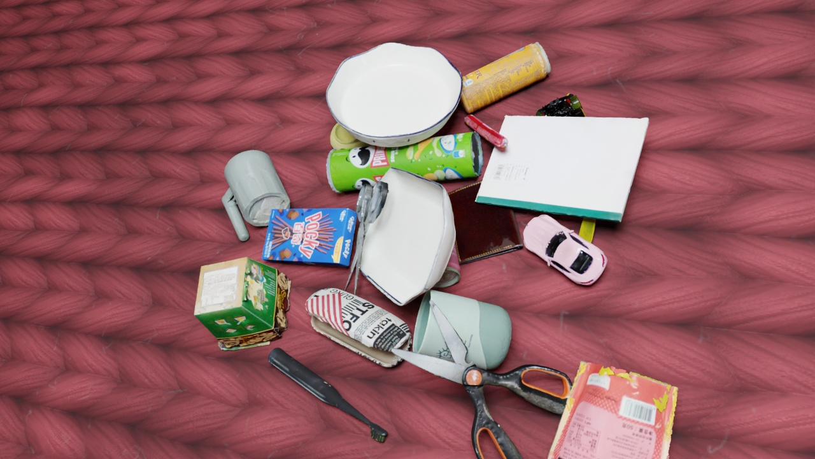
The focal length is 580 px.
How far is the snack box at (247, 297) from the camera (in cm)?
86.5
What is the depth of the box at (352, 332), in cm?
81.8
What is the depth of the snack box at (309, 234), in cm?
90.4
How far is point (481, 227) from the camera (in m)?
0.836
